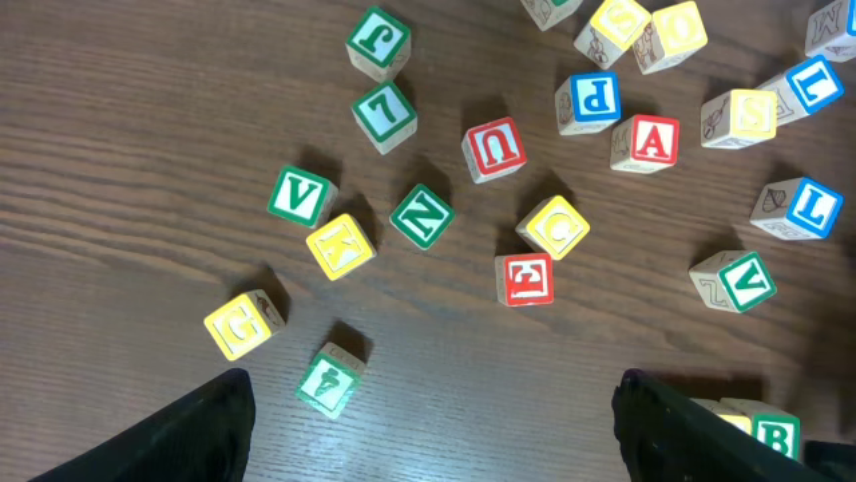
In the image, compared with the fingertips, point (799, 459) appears lower.
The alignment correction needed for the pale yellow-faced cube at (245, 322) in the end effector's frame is 4.3 inches left and 3.2 inches down.
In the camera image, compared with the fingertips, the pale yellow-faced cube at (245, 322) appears higher.
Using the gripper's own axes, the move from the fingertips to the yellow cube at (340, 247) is 2.1 inches left, 1.7 inches down and 6.3 inches forward.
